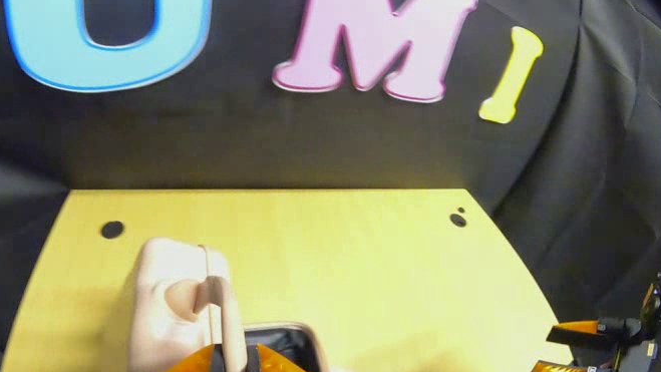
The depth of pixel column 505, row 293 is 60.1 cm.
Of pixel column 485, row 294 and pixel column 67, row 235, the one with the larger depth is pixel column 485, row 294.
The photo places pixel column 41, row 290 at a depth of 31.2 cm.
Comparing pixel column 45, row 337 with pixel column 261, row 361, the object at greater depth is pixel column 45, row 337.
The z-distance from the camera to pixel column 299, row 150 is 57.6 cm.
